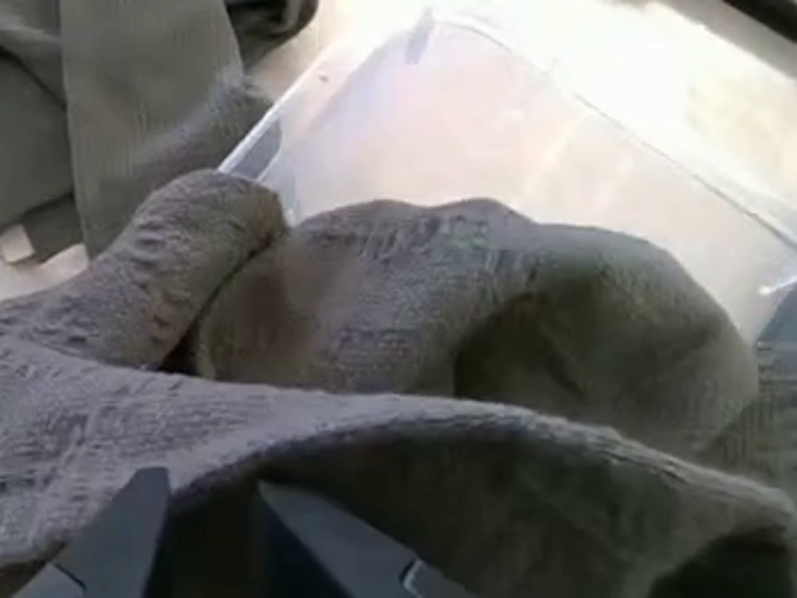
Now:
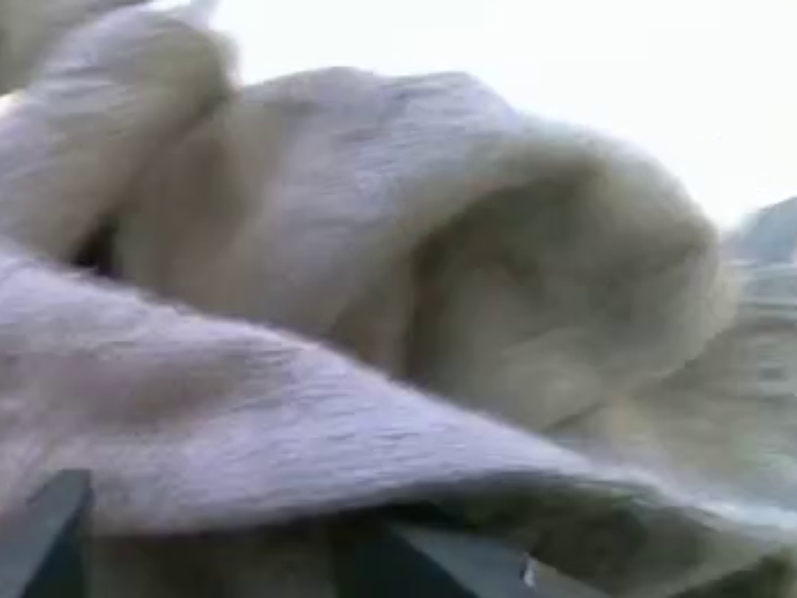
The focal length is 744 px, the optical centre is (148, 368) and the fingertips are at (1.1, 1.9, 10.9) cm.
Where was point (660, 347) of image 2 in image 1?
[687, 423]
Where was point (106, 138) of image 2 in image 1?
[180, 272]
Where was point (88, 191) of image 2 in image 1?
[165, 319]
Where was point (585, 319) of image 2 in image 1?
[617, 403]
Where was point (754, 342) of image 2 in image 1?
[786, 415]
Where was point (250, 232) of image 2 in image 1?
[310, 345]
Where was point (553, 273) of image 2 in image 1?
[581, 366]
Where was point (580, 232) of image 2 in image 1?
[600, 328]
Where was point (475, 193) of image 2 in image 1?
[505, 298]
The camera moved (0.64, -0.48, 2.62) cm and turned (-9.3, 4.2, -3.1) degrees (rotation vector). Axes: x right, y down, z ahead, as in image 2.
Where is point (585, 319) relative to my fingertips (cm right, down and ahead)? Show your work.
Same point in image 1: (617, 403)
Lens distortion: small
Corrected for the turn = (617, 403) rotated by (9.3, -4.2, 3.1) degrees = (546, 306)
Shift in x = 546 - 585 = -39 px
Pixels from centre = 546 - 148 = 398 px
Depth = (focal length * move right - pixels from centre * move ahead) / shift = (744 * 0.64 - 398 * 2.62) / (-39) = (476.16 - 1042.76) / (-39) = -566.6 / (-39) = 14.5 cm
Right of the camera = (x - centre x) * depth / focal length = (585 - 148) * 14.5 / 744 = 8.5 cm
Down from the camera = (y - centre y) * depth / focal length = (319 - 368) * 14.5 / 744 = -1.0 cm
From the fingertips = (right, down, depth) - fingertips = (8.5, -1.0, 14.5) - (1.1, 1.9, 10.9) = (7.4, -2.9, 3.6) cm
Is that point where the fingertips would close? no
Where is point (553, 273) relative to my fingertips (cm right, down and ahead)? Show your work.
Same point in image 1: (581, 366)
Lens distortion: small
Corrected for the turn = (581, 366) rotated by (9.3, -4.2, 3.1) degrees = (518, 268)
Shift in x = 518 - 553 = -35 px
Pixels from centre = 518 - 148 = 370 px
Depth = (focal length * move right - pixels from centre * move ahead) / shift = (744 * 0.64 - 370 * 2.62) / (-35) = (476.16 - 969.4) / (-35) = -493.24 / (-35) = 14.1 cm
Right of the camera = (x - centre x) * depth / focal length = (553 - 148) * 14.1 / 744 = 7.7 cm
Down from the camera = (y - centre y) * depth / focal length = (273 - 368) * 14.1 / 744 = -1.8 cm
From the fingertips = (right, down, depth) - fingertips = (7.7, -1.8, 14.1) - (1.1, 1.9, 10.9) = (6.6, -3.7, 3.2) cm
Is that point where the fingertips would close? no
